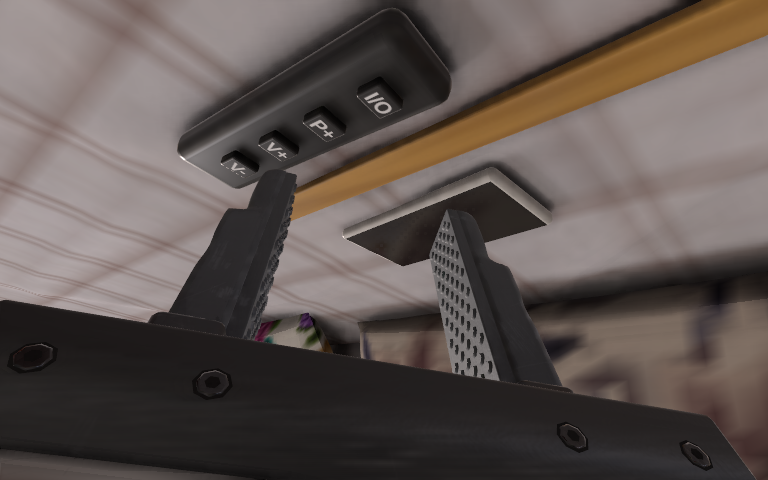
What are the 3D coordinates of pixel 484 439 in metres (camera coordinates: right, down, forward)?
(0.013, 0.027, 0.060)

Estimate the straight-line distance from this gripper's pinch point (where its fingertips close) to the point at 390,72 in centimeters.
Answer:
7.5

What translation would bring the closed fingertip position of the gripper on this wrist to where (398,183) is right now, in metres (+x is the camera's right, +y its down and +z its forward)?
(0.016, -0.030, 0.152)

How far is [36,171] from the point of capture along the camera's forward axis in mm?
352

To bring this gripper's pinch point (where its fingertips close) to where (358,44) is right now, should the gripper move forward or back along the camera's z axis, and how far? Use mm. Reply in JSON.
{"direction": "forward", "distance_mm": 32}

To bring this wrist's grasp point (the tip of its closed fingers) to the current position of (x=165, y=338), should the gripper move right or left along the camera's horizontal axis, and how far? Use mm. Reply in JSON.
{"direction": "left", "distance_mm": 24}

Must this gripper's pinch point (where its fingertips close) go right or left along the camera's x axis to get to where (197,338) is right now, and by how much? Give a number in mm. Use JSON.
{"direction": "left", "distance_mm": 20}

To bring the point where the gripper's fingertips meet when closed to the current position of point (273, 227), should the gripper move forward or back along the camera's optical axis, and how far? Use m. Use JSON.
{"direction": "back", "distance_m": 0.039}

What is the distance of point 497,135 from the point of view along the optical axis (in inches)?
9.44

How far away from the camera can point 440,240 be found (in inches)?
5.93

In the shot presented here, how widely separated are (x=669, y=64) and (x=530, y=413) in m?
0.185

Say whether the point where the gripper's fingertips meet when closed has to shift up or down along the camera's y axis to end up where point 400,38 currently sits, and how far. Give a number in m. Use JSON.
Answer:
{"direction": "up", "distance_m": 0.072}

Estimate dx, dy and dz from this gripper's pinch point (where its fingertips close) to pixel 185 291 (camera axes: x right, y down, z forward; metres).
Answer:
(-0.033, 0.018, -0.066)

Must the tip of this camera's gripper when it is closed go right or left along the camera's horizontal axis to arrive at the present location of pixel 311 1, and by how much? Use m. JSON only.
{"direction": "left", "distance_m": 0.025}

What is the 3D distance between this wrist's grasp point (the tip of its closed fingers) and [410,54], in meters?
0.077

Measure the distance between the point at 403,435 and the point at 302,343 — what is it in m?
0.610

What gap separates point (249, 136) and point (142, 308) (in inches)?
23.46

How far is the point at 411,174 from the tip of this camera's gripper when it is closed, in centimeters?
14.7

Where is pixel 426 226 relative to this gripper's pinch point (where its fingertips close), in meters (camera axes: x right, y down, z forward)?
(0.037, -0.002, 0.183)

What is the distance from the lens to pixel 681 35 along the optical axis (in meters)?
0.175
